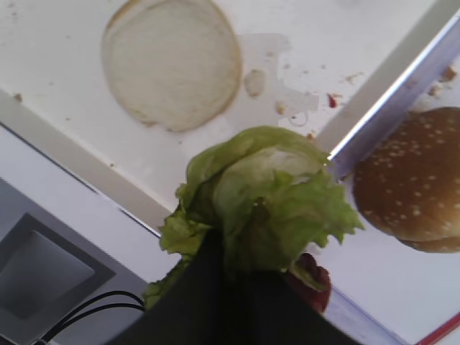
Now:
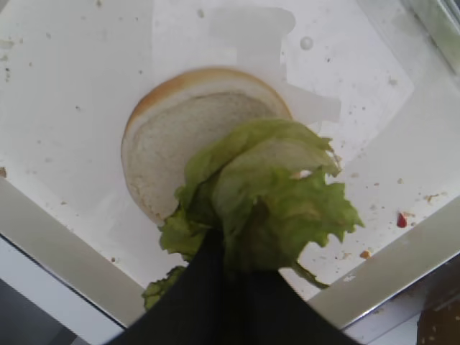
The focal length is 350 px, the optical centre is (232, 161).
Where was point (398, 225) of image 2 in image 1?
[330, 106]
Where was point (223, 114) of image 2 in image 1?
[176, 20]
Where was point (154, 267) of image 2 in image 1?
[143, 168]
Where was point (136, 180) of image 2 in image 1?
[118, 83]
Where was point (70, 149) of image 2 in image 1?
[69, 71]
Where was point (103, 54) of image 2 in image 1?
out of view
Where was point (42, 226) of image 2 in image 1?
[52, 137]
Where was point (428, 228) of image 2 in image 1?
[354, 105]
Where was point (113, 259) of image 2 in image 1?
[112, 165]
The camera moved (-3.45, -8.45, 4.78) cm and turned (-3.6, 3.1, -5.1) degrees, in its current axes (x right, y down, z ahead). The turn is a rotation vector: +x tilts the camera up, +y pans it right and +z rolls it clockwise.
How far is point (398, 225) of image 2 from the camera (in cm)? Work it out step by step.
Same point in image 1: (330, 106)
Lens distortion: small
With the camera's turn undone = (330, 106) rotated by (3.6, -3.1, 5.1) degrees = (316, 92)
Parallax in y = 92 − 225 = -133 px
Pixels from centre = 92 − 161 = -69 px
Depth = (focal length × move down − pixels from centre × move ahead) ÷ parallax = (350 × (-8.45) − (-69) × 4.78) ÷ (-133) = (-2957.5 − (-329.82)) ÷ (-133) = -2627.68 ÷ (-133) = 19.8 cm
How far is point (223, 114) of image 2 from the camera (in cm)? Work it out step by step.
Same point in image 1: (176, 20)
Lens distortion: small
With the camera's turn undone = (176, 20) rotated by (3.6, -3.1, 5.1) degrees = (169, -13)
Parallax in y = -13 − 114 = -127 px
Pixels from centre = -13 − 161 = -174 px
Depth = (focal length × move down − pixels from centre × move ahead) ÷ parallax = (350 × (-8.45) − (-174) × 4.78) ÷ (-127) = (-2957.5 − (-831.72)) ÷ (-127) = -2125.78 ÷ (-127) = 16.7 cm
